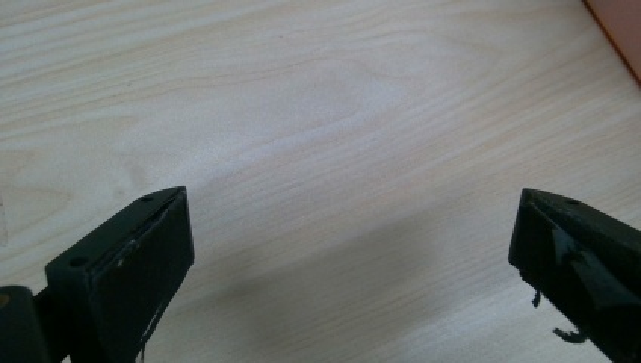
Input: Which of pixel (x=115, y=138) and pixel (x=156, y=262) is the camera farther from?
A) pixel (x=156, y=262)
B) pixel (x=115, y=138)
Output: B) pixel (x=115, y=138)
Input: Please estimate how far pixel (x=498, y=333) lies from pixel (x=236, y=65).
A) 3.3 inches
B) 5.7 inches
Output: B) 5.7 inches
Input: Say the depth of pixel (x=236, y=65).
A) 2.7 inches
B) 5.4 inches
Output: B) 5.4 inches
Input: From where the camera is, is pixel (x=631, y=148) the more distant one compared to pixel (x=498, y=333)?
A) Yes
B) No
Output: A) Yes
Input: How far away does pixel (x=277, y=162) sit from the point where this was shot?
A) 10.0 inches
B) 5.1 inches
C) 2.6 inches
D) 1.3 inches
Output: B) 5.1 inches
